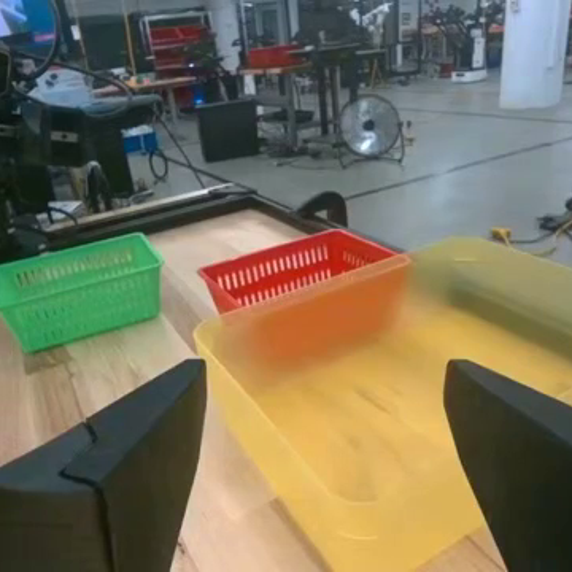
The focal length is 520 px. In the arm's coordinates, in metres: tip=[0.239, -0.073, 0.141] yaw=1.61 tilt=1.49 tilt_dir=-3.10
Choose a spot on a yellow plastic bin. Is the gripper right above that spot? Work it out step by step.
Yellow plastic bin: at (334, 415)
Where the gripper would land: below the image
Gap right in the image ≈ 0.016 m
Gap up in the image ≈ 0.189 m
Image right, in the arm's axes = (cos(yaw), sin(yaw)) = (cos(1.61), sin(1.61)) = (-0.039, 0.999)
Image up, in the arm's axes = (-sin(yaw), cos(yaw)) = (-0.999, -0.039)
Move = gap right × image right + gap up × image up = 0.016 × (-0.039, 0.999) + 0.189 × (-0.999, -0.039) = (-0.189, 0.009) m
Goal = tip + move = (0.239, -0.073) + (-0.189, 0.009) = (0.050, -0.064) m
Length of the move = √((-0.189)² + 0.009²) = 0.189 m
Lined up (within 0.02 m)? 0.189 ≥ 0.02, so no
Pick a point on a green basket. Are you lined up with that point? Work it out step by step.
Green basket: at (73, 293)
Where the gripper would land: below the image
Gap right in the image ≈ -0.201 m
Gap up in the image ≈ 0.324 m
Image right, in the arm's axes = (cos(yaw), sin(yaw)) = (cos(1.61), sin(1.61)) = (-0.039, 0.999)
Image up, in the arm's axes = (-sin(yaw), cos(yaw)) = (-0.999, -0.039)
Move = gap right × image right + gap up × image up = -0.201 × (-0.039, 0.999) + 0.324 × (-0.999, -0.039) = (-0.316, -0.213) m
Goal = tip + move = (0.239, -0.073) + (-0.316, -0.213) = (-0.077, -0.286) m
Length of the move = √((-0.316)² + (-0.213)²) = 0.381 m
Lined up (within 0.02 m)? 0.381 ≥ 0.02, so no
